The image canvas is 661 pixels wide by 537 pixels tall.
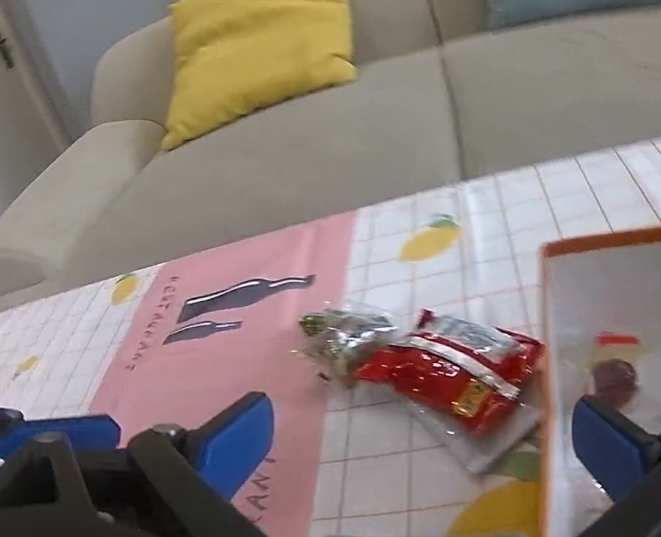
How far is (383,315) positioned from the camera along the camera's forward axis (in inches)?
18.50

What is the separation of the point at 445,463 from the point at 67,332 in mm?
582

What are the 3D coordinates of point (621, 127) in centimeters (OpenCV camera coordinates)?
(35.5, -17.9, 59.9)

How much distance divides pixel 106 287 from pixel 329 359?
19.02 inches

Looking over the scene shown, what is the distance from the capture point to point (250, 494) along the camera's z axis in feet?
1.285

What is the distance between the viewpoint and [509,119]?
70.9 cm

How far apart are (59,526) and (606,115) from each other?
28.45 inches

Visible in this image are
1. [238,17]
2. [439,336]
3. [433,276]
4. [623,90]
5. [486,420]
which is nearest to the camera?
[486,420]

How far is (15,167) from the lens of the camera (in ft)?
8.550

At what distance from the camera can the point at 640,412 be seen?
31.1 cm

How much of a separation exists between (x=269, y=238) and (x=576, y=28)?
67.7 cm

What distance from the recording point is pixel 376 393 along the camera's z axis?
1.390 ft

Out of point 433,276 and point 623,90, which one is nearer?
point 433,276

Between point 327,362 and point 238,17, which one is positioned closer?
point 327,362

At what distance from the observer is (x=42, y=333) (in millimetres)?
750

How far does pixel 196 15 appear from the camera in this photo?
1.178m

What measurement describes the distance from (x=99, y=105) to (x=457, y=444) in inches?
56.94

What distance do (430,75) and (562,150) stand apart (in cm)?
42.5

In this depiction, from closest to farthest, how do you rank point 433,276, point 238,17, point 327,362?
point 327,362, point 433,276, point 238,17

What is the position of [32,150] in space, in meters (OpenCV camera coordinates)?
(-1.736, -0.661, 2.778)

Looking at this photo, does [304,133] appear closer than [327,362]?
No

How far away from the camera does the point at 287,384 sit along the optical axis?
1.543 ft

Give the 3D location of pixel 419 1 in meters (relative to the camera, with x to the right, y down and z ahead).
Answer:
(0.185, -0.615, 1.147)
